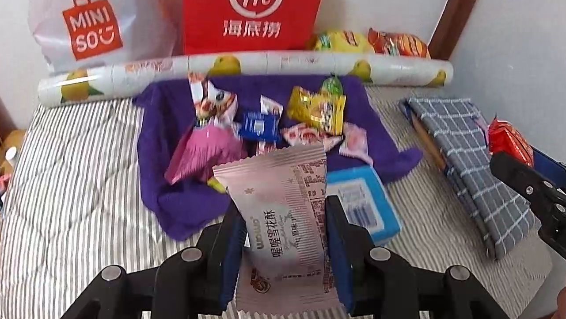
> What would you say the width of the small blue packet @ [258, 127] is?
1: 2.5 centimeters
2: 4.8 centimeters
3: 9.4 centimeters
2
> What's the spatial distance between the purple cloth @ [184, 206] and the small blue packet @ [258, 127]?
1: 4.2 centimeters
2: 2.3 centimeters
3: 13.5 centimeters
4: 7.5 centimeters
3
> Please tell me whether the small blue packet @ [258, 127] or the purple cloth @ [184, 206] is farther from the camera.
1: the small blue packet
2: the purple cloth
1
